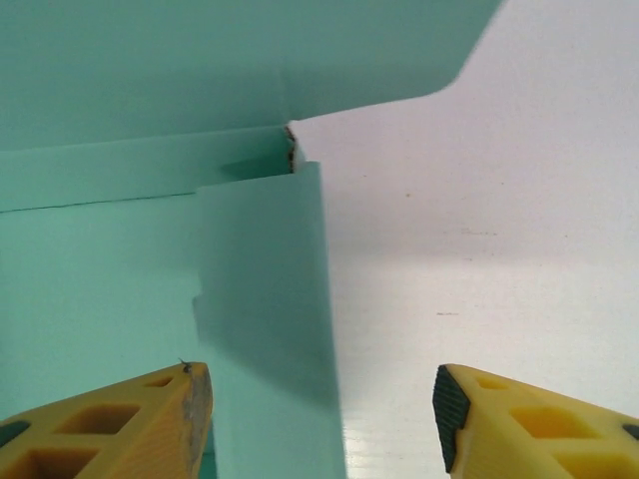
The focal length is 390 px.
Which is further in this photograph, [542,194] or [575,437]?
[542,194]

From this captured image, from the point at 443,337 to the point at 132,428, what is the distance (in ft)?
0.379

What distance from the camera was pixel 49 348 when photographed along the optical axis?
14.4cm

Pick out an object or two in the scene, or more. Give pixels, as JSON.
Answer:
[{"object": "paper box", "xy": [265, 299]}]

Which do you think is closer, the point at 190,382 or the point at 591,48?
the point at 190,382

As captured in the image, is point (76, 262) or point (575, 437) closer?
point (575, 437)

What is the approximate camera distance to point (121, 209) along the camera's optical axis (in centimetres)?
14.2

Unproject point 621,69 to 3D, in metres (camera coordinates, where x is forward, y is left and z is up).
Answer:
(0.144, -0.112, 0.063)

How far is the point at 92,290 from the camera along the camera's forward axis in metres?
0.143

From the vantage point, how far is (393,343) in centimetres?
14.8

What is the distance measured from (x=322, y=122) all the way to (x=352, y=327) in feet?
0.253

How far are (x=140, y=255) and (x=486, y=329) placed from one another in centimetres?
13.3

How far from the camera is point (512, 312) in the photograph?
14.9 centimetres

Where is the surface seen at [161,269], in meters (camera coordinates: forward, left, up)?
(0.144, 0.059, -0.012)

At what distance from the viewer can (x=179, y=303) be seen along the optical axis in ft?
0.474

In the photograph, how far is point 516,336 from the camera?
0.490 feet

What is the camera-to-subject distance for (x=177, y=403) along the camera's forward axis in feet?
0.248

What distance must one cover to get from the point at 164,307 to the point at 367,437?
0.092m
